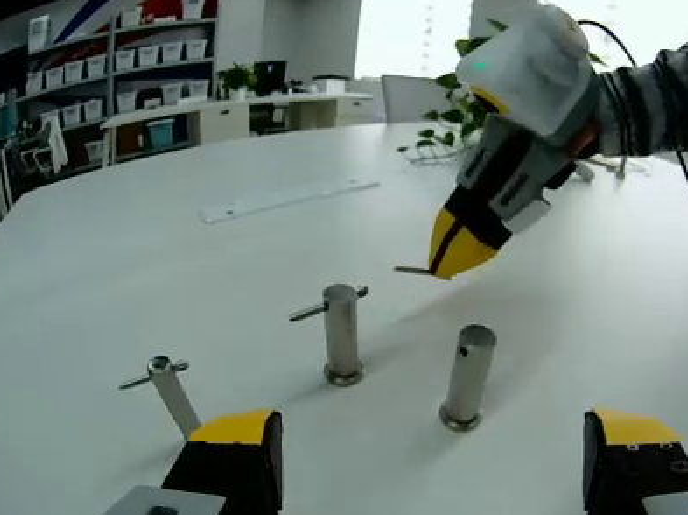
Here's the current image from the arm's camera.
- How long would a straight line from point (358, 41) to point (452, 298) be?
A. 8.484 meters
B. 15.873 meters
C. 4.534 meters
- C
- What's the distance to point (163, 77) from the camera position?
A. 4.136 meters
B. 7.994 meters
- A
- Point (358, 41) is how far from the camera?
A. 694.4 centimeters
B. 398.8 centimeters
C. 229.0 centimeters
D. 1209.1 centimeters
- B
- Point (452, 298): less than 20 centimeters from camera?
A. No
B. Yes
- A
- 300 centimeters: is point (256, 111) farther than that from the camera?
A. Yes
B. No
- A
